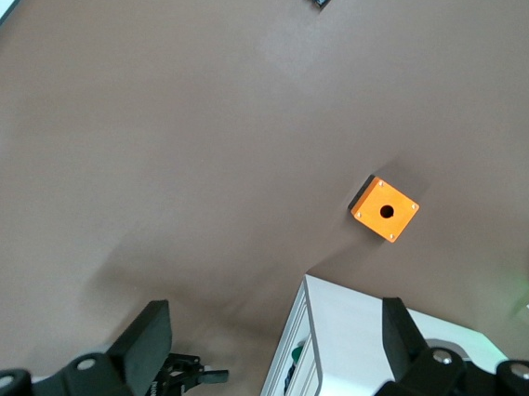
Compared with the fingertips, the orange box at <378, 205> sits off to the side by 136 millimetres to the right.
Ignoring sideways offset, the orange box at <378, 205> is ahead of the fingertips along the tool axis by 388 millimetres.
